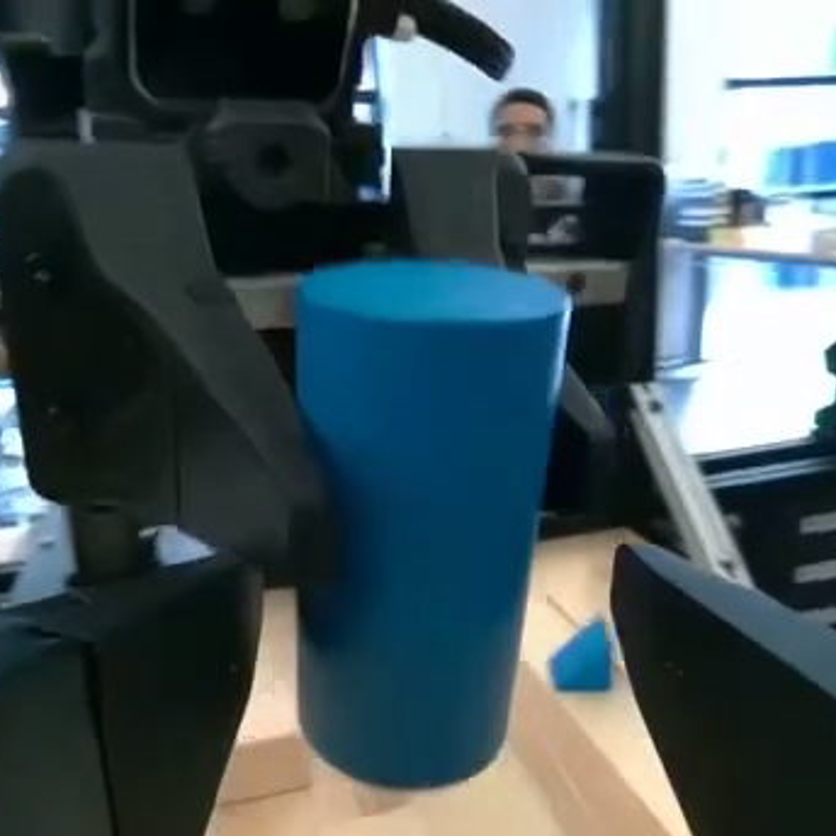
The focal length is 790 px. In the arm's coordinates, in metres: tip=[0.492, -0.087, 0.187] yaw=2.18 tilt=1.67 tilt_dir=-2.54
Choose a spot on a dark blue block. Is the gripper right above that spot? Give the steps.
Dark blue block: at (431, 339)
Spot straight below the gripper: (433, 582)
Offset right in the image ≈ -0.001 m
Offset up in the image ≈ -0.024 m, ignoring height (the point only appears above the landing spot because of the viewpoint)
Image right, in the arm's axes = (cos(yaw), sin(yaw)) = (cos(2.18), sin(2.18)) = (-0.572, 0.820)
Image up, in the arm's axes = (-sin(yaw), cos(yaw)) = (-0.820, -0.572)
Move = offset right × image right + offset up × image up = -0.001 × (-0.572, 0.820) + (-0.024) × (-0.820, -0.572) = (0.020, 0.013) m
Target = tip + move = (0.492, -0.087) + (0.020, 0.013) = (0.512, -0.074) m
Length of the move = √(0.020² + 0.013²) = 0.024 m
Lined up (within 0.02 m)? 0.024 ≥ 0.02, so no
